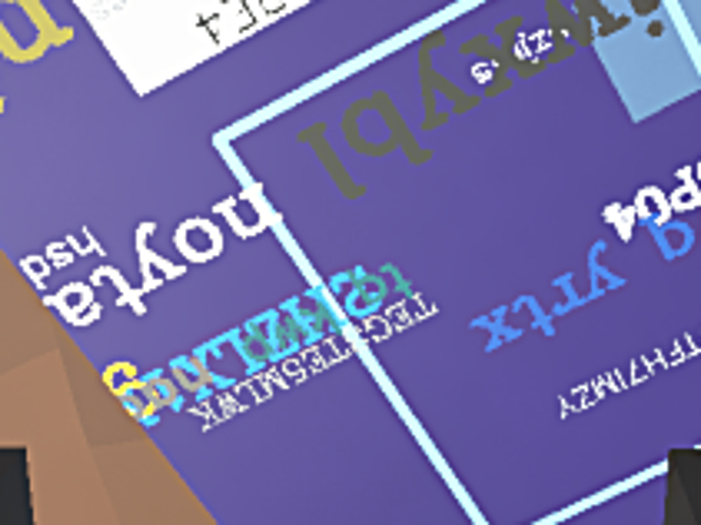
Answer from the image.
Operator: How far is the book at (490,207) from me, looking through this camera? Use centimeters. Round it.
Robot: 20 centimeters.
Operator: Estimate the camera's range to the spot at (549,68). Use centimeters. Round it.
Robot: 19 centimeters.
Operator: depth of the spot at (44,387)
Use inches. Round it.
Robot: 10 inches.
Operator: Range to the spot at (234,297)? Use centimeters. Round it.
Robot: 21 centimeters.
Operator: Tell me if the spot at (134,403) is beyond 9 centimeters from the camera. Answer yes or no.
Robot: Yes.
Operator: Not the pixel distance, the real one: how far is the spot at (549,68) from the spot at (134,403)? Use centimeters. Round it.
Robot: 9 centimeters.
